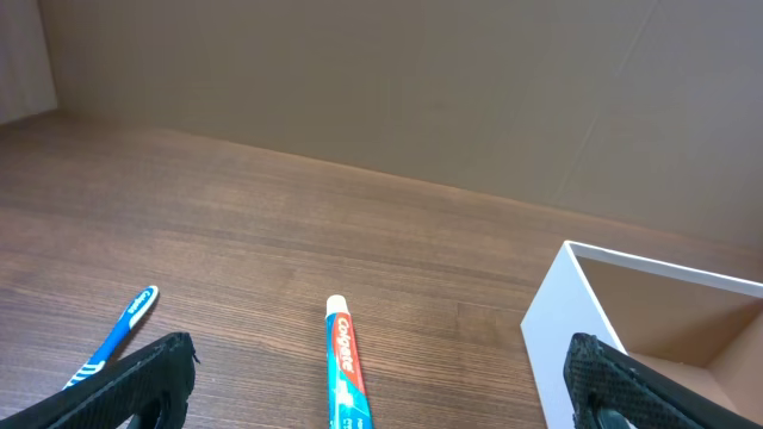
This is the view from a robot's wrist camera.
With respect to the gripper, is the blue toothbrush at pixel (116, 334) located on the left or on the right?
left
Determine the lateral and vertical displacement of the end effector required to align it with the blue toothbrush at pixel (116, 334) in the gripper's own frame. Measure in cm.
18.6cm to the left / 12.1cm down
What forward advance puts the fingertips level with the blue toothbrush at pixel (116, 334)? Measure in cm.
13.4cm
